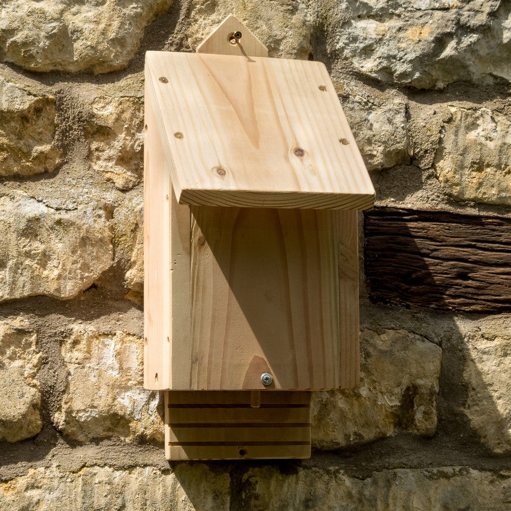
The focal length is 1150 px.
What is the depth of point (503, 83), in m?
1.114
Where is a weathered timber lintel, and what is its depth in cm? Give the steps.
Position in the image: (438, 259)
Edge pixels: (364, 248), (510, 271)
Size in pixels = sqrt((510 - 364)**2 + (271 - 248)**2) = 148 px
Real size ~ 13.7 cm
Depth = focal length * real size / size in pixels = 1150 * 13.7 / 148 = 106.5 cm
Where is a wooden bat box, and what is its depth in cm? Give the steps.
Position in the image: (246, 247)
Edge pixels: (240, 22), (249, 456)
Size in pixels = sqrt((249 - 240)**2 + (456 - 22)**2) = 434 px
Real size ~ 35.0 cm
Depth = focal length * real size / size in pixels = 1150 * 35.0 / 434 = 92.7 cm
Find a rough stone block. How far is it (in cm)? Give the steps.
Position in the image: (383, 393)
Edge pixels: (316, 446), (439, 347)
Size in pixels = sqrt((439 - 316)**2 + (446 - 347)**2) = 158 px
Real size ~ 14.3 cm
Depth = focal length * real size / size in pixels = 1150 * 14.3 / 158 = 104.1 cm
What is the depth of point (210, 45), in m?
1.002
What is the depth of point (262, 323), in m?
0.922
